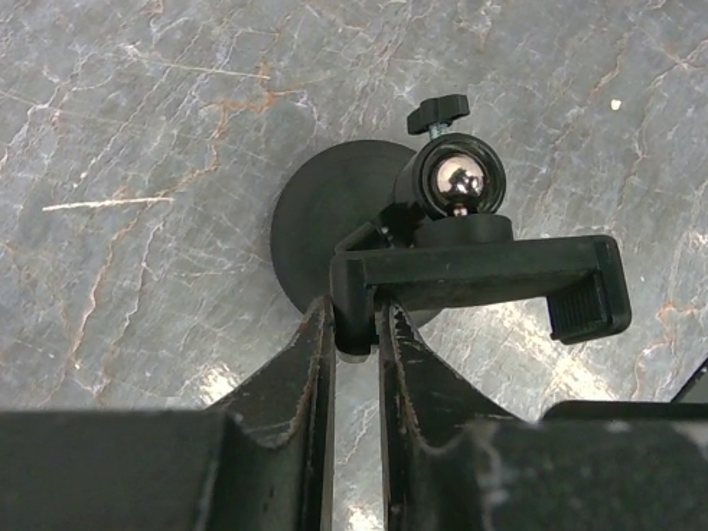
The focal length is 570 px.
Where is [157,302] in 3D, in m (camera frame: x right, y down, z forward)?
(-0.107, 0.020, 0.312)

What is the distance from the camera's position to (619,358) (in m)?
0.34

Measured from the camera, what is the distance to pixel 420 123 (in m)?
0.17

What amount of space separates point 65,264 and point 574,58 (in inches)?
12.76

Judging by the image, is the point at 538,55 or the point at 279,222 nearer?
the point at 279,222

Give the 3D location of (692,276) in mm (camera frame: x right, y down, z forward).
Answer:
(210, 7, 344)

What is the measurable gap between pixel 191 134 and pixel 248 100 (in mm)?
38

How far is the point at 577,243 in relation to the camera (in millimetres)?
141

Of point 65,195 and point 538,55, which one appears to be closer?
point 65,195

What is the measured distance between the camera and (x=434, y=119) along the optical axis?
6.56 inches

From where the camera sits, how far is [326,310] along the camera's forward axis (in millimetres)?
132

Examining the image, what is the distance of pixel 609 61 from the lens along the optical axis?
34.7 centimetres

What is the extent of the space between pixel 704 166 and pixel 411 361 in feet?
1.11

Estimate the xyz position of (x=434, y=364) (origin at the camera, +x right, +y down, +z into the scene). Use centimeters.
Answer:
(1.4, 1.7, 9.7)

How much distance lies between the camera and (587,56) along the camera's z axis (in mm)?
346

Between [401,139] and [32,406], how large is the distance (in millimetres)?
249

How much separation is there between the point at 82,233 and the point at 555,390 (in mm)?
282

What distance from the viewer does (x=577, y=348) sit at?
0.33 meters

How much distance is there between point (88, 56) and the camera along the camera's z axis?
1.035ft

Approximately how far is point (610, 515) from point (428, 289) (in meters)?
0.11

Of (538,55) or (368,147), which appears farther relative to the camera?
(538,55)
